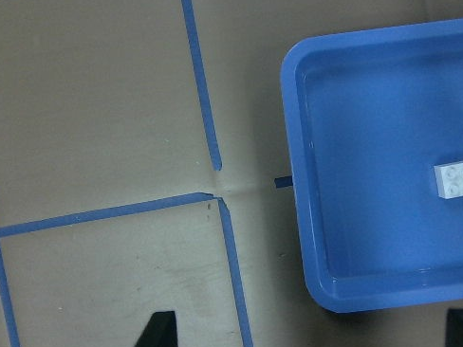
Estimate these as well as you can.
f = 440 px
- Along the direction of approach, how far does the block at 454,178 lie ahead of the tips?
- 10.6 in along the approach axis.
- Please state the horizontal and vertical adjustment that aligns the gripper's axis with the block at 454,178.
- 6.2 in to the right and 0.3 in up.
